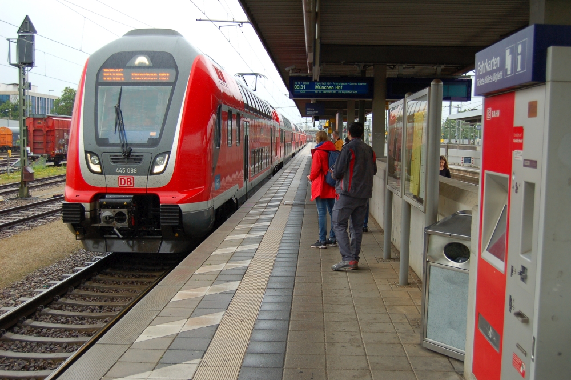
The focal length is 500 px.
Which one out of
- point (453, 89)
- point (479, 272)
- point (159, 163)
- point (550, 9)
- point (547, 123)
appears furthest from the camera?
point (453, 89)

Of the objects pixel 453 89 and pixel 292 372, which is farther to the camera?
pixel 453 89

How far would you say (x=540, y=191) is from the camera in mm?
2191

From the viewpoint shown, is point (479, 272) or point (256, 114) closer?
point (479, 272)

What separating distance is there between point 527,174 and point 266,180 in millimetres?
19214

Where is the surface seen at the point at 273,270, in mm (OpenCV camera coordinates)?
(-149, 967, 6035)

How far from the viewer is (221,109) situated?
28.1ft

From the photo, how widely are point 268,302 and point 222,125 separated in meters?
4.56

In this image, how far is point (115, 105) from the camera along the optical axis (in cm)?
725

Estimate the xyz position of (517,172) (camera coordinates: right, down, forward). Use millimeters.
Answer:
(1121, -83, 2408)

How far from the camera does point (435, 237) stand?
3676 millimetres

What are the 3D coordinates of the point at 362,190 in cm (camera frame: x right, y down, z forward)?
(88, 0, 572)

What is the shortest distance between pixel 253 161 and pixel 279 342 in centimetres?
1042

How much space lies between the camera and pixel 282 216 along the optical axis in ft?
33.9

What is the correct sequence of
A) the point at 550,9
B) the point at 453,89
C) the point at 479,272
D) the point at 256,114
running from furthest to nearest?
the point at 256,114 → the point at 453,89 → the point at 550,9 → the point at 479,272

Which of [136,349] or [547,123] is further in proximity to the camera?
[136,349]

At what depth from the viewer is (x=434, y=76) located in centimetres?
1302

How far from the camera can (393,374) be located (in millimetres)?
3332

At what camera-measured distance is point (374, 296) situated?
5023mm

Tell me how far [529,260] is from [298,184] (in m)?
15.6

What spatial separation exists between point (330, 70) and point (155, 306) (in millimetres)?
12353

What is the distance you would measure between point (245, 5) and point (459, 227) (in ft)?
16.7

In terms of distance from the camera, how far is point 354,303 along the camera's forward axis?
482cm
